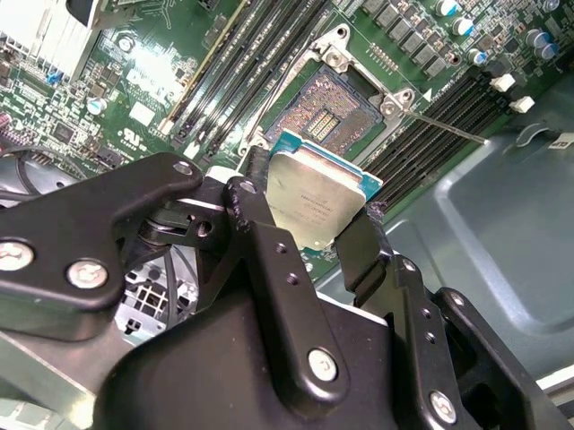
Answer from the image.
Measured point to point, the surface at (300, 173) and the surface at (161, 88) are one hundred thirty-one millimetres apart.
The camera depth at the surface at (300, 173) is one hundred thirty-seven millimetres.
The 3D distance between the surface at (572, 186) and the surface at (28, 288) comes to two hundred twenty-one millimetres.
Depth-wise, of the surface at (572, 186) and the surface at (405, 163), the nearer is the surface at (572, 186).
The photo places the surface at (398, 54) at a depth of two hundred four millimetres.
